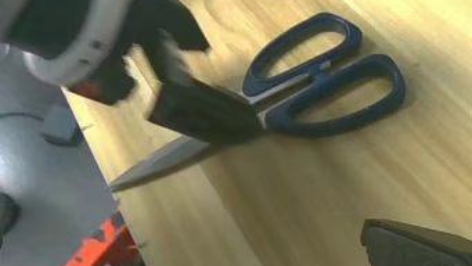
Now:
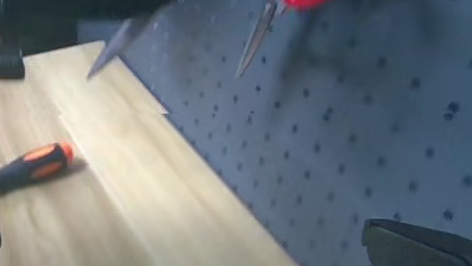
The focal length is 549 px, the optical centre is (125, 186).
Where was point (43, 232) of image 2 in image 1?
[231, 26]
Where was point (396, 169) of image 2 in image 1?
out of view
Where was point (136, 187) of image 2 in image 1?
out of view
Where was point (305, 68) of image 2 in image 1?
out of view
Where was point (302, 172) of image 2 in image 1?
out of view
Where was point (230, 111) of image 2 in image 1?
out of view
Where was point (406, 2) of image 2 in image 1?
out of view
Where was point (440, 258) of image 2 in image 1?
on the gripper
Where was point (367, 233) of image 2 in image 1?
on the gripper
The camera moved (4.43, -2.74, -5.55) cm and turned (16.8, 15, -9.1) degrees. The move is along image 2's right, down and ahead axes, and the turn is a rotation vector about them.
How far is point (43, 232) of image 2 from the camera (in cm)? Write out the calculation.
In image 1: (231, 26)
Lens distortion: small
Corrected for the turn = (231, 26) rotated by (-16.8, -15, 9.1) degrees = (94, 199)
Shift in x = 94 - 43 = 51 px
Pixels from centre = 94 - 125 = -31 px
Depth = (focal length × move right - pixels from centre × move ahead) / shift = (549 × 4.43 - (-31) × (-5.55)) / 51 = (2432.07 - 172.05) / 51 = 2260.02 / 51 = 44.3 cm
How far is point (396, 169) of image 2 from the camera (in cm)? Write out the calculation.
In image 1: out of view, so can't triangulate
Estimated depth ≈ 29.5 cm
